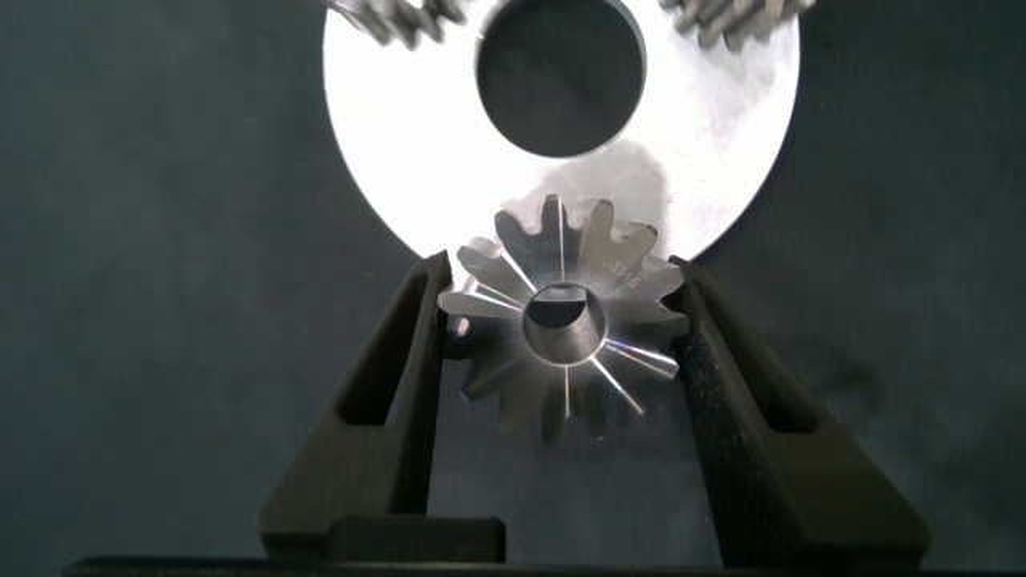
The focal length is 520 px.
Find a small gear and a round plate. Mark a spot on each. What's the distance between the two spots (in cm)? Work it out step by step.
Small gear: at (579, 273), depth ≈ 10.1 cm
Round plate: at (440, 170), depth ≈ 15.8 cm
Gap in the image plane ≈ 4.8 cm
Depth gap = 15.8 - 10.1 = 5.7 cm
Total distance = √(gap in the image plane² + depth gap²) = √(4.8² + 5.7²) = 7.5 cm
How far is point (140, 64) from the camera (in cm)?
16.2
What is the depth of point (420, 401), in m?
0.085
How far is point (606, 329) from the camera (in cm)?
10.1
